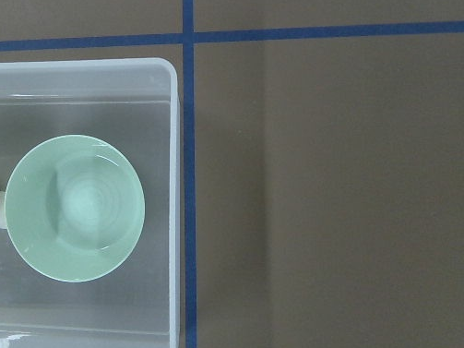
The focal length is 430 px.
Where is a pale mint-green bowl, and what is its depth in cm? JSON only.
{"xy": [73, 196], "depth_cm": 40.3}
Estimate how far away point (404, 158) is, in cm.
36.6
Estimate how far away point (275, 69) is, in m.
0.38
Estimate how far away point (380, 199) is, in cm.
36.7
